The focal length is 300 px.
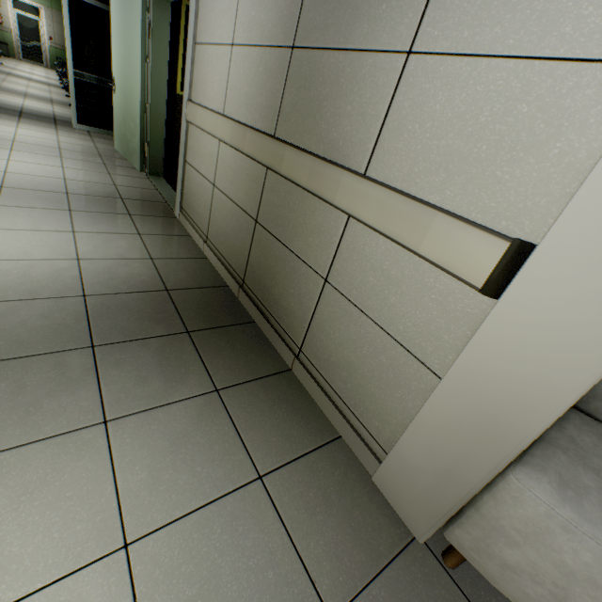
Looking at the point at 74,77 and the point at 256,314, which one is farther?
the point at 74,77

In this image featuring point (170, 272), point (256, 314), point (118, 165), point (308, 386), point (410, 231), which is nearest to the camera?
point (410, 231)

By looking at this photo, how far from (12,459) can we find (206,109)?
2559 millimetres

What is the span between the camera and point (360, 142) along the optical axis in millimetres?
1323

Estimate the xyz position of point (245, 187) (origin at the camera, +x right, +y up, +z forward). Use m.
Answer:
(-0.41, 0.82, 2.19)

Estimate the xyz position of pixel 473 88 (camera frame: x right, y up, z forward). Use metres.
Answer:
(0.55, 0.67, 0.95)

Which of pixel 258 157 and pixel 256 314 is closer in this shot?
pixel 258 157

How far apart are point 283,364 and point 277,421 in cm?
43

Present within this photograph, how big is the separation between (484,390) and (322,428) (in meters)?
0.86

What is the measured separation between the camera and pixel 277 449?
1.41m

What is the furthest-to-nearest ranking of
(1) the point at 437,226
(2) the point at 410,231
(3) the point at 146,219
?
(3) the point at 146,219, (2) the point at 410,231, (1) the point at 437,226

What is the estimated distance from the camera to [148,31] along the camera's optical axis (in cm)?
366

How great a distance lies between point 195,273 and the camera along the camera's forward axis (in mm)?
2543

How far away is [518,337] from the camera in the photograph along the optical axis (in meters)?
0.89

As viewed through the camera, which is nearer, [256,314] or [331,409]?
[331,409]

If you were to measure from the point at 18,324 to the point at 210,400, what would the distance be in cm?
111

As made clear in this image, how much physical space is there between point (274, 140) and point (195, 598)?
6.66 feet

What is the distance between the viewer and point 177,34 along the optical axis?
4.06m

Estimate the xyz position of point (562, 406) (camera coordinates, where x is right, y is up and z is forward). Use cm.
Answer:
(72, -29, 83)

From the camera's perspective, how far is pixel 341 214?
1.45m

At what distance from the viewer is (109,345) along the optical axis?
1.65 metres

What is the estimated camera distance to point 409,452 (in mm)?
1236

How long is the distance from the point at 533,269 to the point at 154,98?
16.0ft
